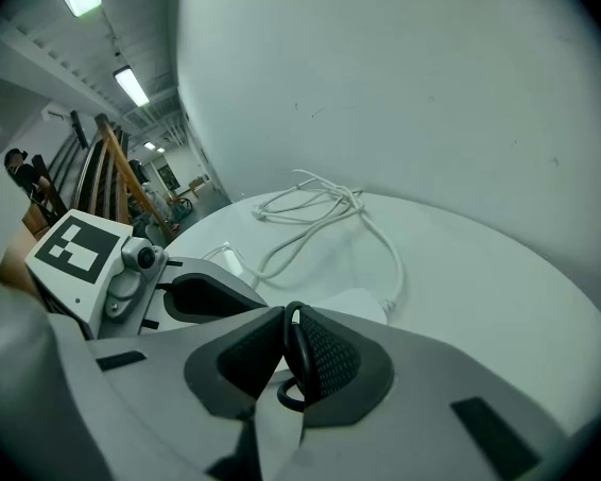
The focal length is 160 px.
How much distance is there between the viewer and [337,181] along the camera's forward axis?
0.407 m

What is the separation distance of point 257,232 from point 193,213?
3536 mm

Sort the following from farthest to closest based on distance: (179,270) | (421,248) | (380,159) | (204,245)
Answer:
(204,245), (380,159), (421,248), (179,270)

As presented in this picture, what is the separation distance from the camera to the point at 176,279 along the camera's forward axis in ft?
0.398

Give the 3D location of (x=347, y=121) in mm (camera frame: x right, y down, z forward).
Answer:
(101, -241, 273)

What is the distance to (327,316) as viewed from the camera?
0.311ft

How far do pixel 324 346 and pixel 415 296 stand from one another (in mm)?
135

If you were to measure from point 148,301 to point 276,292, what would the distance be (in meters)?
0.150

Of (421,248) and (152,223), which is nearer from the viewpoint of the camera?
(421,248)

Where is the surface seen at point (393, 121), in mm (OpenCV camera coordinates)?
(160, -195, 208)

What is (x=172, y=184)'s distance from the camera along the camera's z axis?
3.268m

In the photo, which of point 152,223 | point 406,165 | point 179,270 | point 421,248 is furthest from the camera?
point 152,223

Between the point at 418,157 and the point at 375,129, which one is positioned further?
the point at 375,129

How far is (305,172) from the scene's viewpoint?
14.28 inches

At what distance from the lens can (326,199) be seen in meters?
0.361

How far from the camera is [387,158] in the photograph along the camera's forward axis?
26.2 cm

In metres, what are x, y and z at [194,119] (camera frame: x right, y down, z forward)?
(-1.443, -1.653, 1.581)

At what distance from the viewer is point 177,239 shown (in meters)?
0.450

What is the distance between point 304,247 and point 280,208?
16.4 cm

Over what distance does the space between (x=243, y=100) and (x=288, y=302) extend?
0.763 m

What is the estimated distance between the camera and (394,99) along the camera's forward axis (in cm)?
18.1

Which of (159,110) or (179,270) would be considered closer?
(179,270)

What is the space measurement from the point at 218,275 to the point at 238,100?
0.795 m
